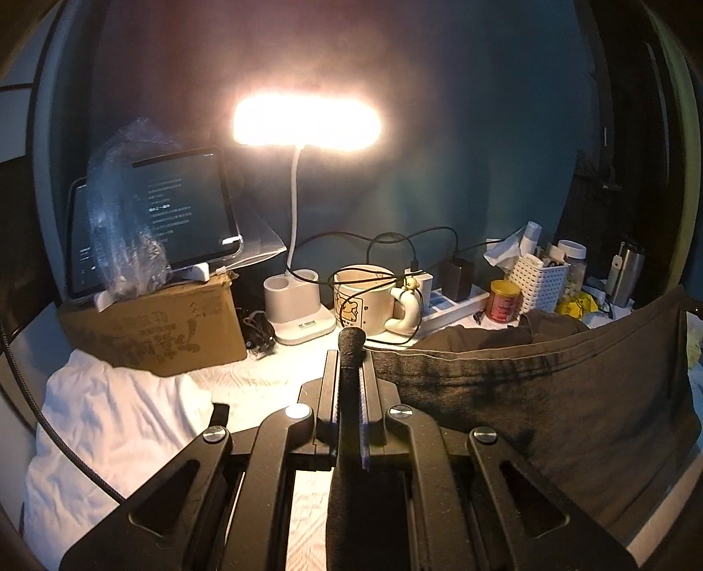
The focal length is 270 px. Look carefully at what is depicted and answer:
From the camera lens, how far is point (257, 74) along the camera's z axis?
266 millimetres

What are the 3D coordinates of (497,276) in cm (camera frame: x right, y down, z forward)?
(29.4, -2.8, 48.6)

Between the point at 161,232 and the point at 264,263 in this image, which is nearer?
the point at 161,232

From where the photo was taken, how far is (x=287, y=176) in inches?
13.10

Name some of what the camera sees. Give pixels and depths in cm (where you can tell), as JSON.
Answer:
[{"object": "lit desk lamp", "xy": [303, 119], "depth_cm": 22.1}, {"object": "cardboard box", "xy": [154, 325], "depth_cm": 26.4}, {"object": "dark grey T-shirt", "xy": [540, 395]}, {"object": "mug", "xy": [364, 299], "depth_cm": 38.9}, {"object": "white garment", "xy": [114, 426]}]

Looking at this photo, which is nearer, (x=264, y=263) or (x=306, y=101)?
(x=306, y=101)

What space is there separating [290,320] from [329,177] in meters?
0.227

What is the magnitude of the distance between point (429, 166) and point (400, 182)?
52 millimetres

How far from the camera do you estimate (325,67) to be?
265 mm

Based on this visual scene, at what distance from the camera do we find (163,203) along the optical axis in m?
0.271

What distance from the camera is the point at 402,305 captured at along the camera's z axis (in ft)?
1.284

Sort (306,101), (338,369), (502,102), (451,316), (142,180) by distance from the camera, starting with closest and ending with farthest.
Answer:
(338,369), (306,101), (142,180), (502,102), (451,316)

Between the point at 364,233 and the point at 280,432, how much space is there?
0.395m

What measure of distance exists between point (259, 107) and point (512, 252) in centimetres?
44.5

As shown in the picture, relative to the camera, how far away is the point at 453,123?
31.6cm

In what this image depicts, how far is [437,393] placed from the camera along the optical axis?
0.147m

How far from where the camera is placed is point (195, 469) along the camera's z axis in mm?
50

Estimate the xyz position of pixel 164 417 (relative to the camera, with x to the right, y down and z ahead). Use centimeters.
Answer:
(-19.8, 13.5, 21.5)
